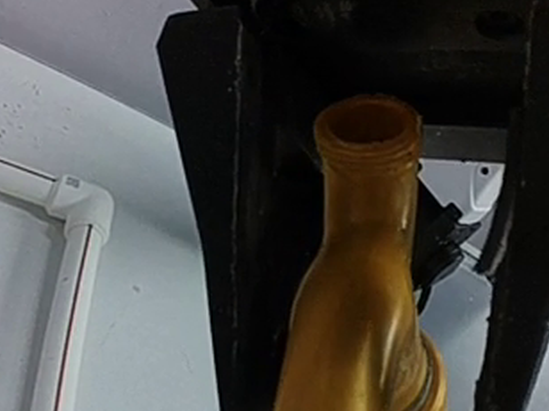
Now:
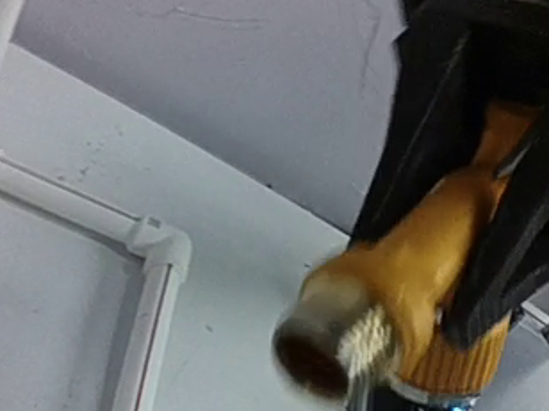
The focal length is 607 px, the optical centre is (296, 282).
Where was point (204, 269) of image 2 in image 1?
[128, 227]
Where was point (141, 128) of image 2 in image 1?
[59, 87]
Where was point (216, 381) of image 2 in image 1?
[145, 344]
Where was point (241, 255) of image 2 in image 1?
[167, 210]
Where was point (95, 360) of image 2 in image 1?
[17, 330]
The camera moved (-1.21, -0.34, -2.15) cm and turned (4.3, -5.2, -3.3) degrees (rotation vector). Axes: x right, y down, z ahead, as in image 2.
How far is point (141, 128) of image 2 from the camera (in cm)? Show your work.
In image 1: (59, 87)
Lens distortion: too large to triangulate
Depth by eye ~ 60.2 cm
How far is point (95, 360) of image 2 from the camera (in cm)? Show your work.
In image 1: (17, 330)
Lens distortion: too large to triangulate
Depth by eye ~ 39.9 cm
